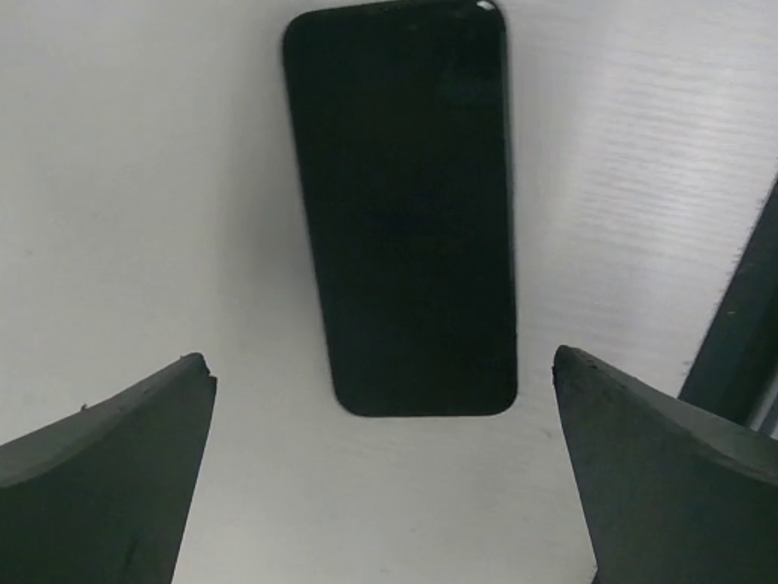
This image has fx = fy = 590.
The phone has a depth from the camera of 186 millimeters.
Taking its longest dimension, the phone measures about 145 millimeters.
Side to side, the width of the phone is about 70 millimeters.
